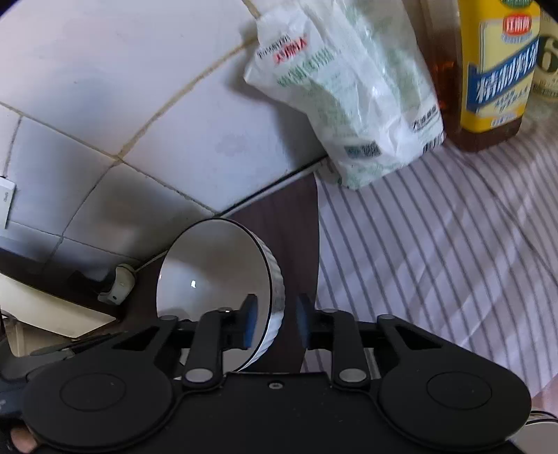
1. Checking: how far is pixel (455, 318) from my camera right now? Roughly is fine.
Approximately 0.14 m.
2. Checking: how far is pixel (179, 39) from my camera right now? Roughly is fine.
Approximately 0.11 m.
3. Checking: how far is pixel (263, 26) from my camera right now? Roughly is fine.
Approximately 0.11 m.
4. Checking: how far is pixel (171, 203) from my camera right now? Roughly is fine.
Approximately 0.24 m.
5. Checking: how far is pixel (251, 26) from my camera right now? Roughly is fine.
Approximately 0.11 m.
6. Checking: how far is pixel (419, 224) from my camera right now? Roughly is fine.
Approximately 0.17 m.
